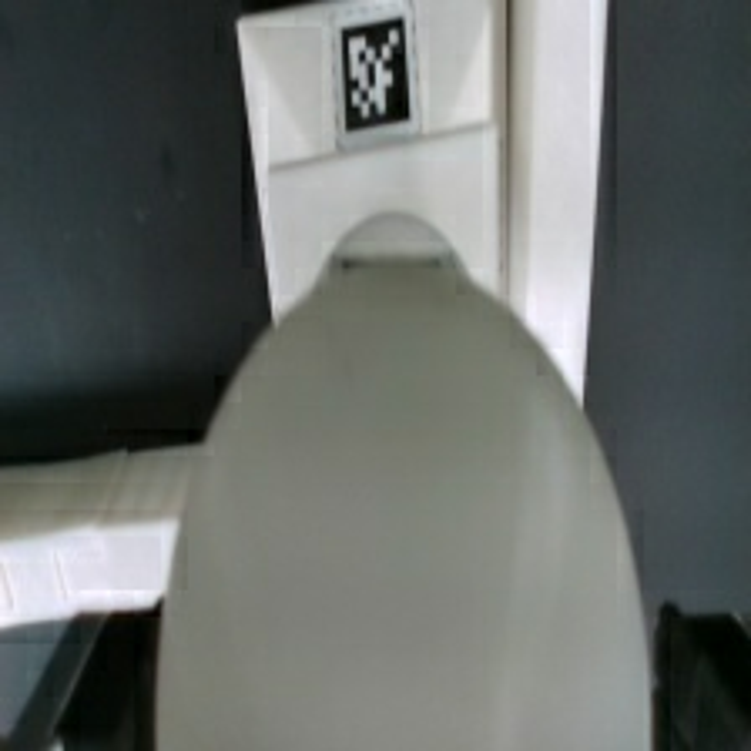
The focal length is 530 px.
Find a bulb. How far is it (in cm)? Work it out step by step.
Position in the image: (417, 504)
Endpoints: (192, 482), (611, 482)
Size in pixels = 611 - 192 = 419 px
Real size ≈ 5.4 cm
Depth = focal length * real size / size in pixels = 530 * 5.4 / 419 = 6.8 cm
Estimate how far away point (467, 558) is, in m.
0.064
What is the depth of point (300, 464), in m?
0.065
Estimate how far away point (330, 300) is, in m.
0.069
